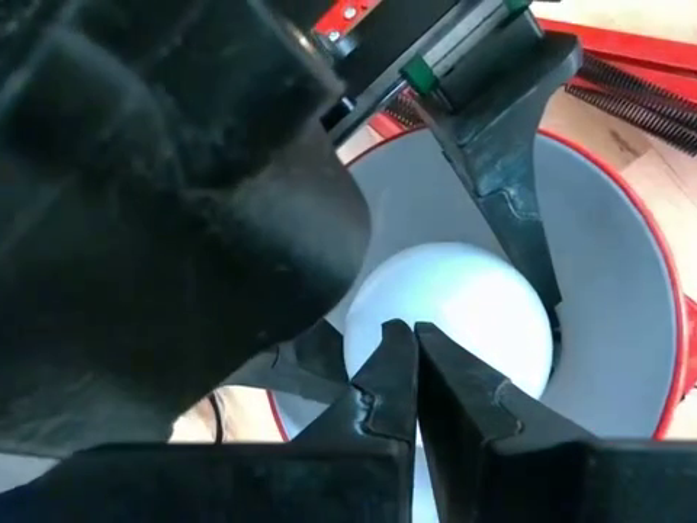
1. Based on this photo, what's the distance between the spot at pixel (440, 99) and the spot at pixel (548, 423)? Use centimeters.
approx. 7 cm
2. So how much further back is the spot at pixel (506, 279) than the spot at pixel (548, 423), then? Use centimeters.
approx. 7 cm
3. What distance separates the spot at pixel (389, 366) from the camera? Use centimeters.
approx. 8 cm
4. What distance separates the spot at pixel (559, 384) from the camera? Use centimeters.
approx. 14 cm
